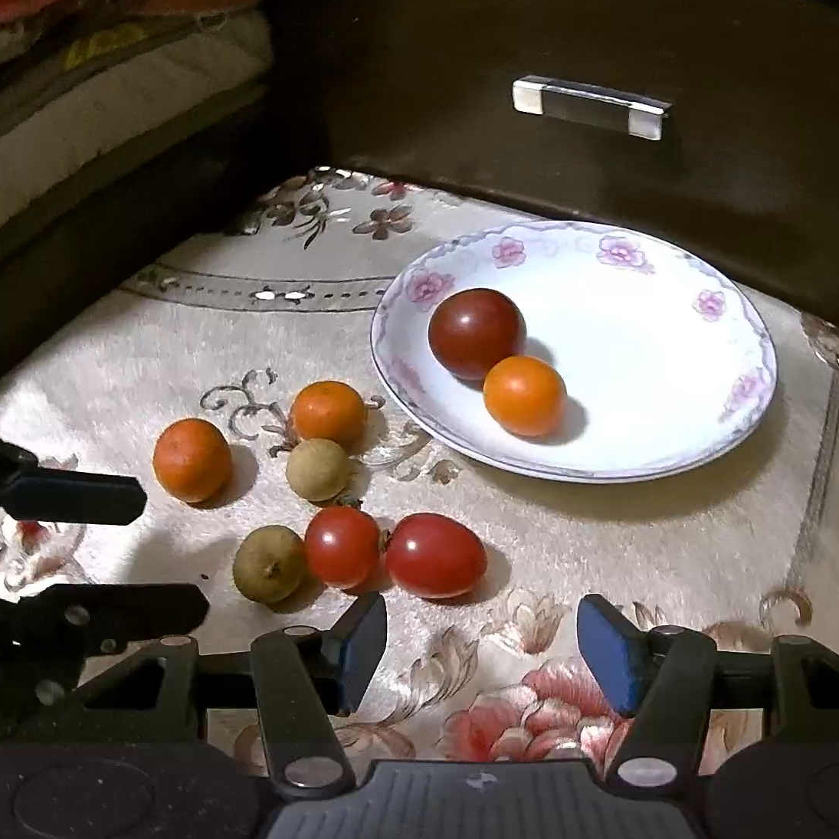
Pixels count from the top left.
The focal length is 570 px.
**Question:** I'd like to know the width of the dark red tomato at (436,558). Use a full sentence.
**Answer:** In reality, the dark red tomato at (436,558) is 3.4 cm wide.

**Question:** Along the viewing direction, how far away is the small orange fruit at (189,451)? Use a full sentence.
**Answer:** Looking through the camera, the small orange fruit at (189,451) is about 20.6 cm away.

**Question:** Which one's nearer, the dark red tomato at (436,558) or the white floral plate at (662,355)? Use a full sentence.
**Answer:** When the dark red tomato at (436,558) and the white floral plate at (662,355) are compared by distance to the camera, the closer is the dark red tomato.

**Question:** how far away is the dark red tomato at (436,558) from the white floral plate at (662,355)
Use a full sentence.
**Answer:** A straight line from the white floral plate at (662,355) to the dark red tomato at (436,558) would be 15.6 cm long.

